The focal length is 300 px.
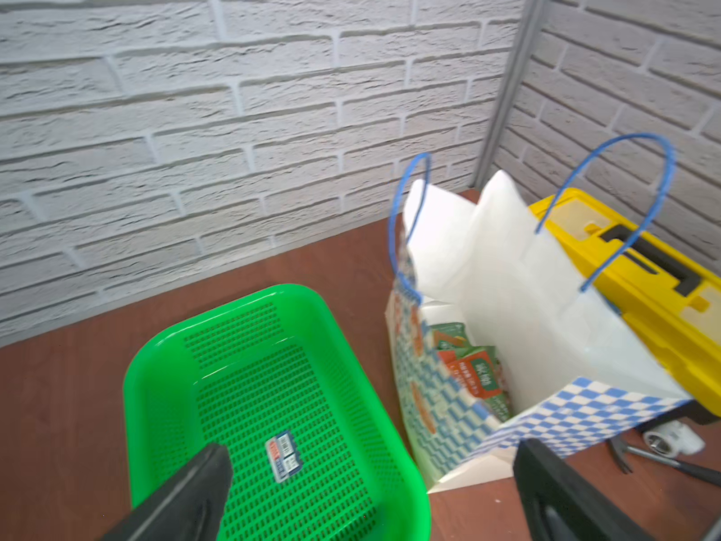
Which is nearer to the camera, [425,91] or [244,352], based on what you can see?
[244,352]

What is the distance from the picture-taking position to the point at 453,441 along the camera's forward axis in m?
0.25

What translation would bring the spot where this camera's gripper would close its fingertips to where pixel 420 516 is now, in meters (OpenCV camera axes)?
(0.055, 0.178, 0.200)

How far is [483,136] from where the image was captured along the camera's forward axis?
777mm

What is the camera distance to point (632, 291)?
1.314 ft

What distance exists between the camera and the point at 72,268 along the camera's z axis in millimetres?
517

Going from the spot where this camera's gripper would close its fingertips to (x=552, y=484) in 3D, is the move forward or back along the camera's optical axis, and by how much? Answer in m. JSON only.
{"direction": "back", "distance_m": 0.024}

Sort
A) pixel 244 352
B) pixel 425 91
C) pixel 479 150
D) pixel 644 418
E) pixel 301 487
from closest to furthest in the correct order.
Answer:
pixel 644 418
pixel 301 487
pixel 244 352
pixel 425 91
pixel 479 150

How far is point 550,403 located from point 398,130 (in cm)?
57.2

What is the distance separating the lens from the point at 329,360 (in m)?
0.44

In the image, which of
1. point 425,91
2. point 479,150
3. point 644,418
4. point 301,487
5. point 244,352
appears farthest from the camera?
point 479,150

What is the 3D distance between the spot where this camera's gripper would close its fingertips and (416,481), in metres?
0.27

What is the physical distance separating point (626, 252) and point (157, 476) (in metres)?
0.68

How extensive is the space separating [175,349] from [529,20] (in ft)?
2.76

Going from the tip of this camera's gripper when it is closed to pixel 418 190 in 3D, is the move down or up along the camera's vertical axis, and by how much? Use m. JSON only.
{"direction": "up", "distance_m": 0.137}

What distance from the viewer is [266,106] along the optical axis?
0.51 metres

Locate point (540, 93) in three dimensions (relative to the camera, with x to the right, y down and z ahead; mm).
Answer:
(384, -353, 630)

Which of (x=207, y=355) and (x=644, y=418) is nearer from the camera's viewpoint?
(x=644, y=418)

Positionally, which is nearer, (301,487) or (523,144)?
(301,487)

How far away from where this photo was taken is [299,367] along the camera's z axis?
0.48m

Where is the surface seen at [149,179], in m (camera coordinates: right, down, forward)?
(-0.329, -0.133, 0.494)

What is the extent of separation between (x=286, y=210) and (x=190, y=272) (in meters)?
0.22

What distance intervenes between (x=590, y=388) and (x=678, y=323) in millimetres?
292

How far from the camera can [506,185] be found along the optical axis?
1.190 ft

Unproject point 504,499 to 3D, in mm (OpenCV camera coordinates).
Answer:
(193, 286, 388)

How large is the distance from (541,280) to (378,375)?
0.28 m

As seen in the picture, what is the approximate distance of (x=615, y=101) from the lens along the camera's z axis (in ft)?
1.69
